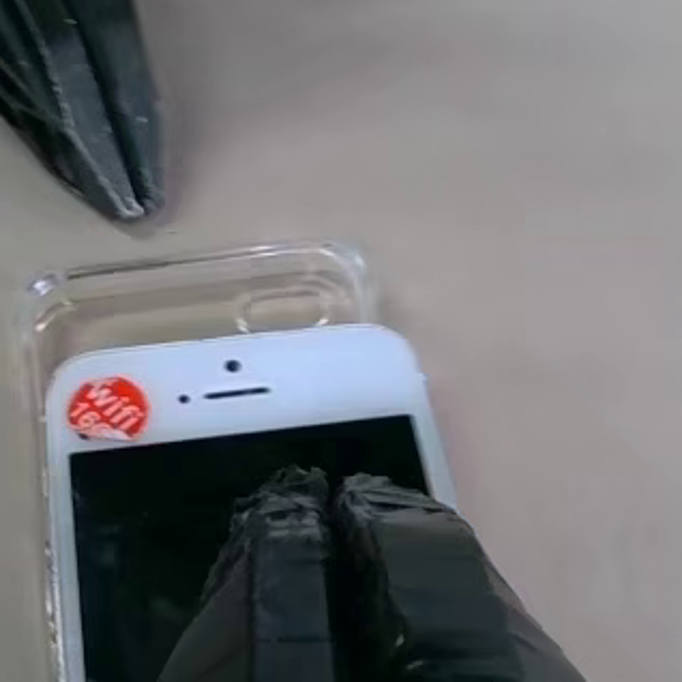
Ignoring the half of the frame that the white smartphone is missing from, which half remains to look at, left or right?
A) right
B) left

B) left

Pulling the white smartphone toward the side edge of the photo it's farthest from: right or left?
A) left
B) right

B) right

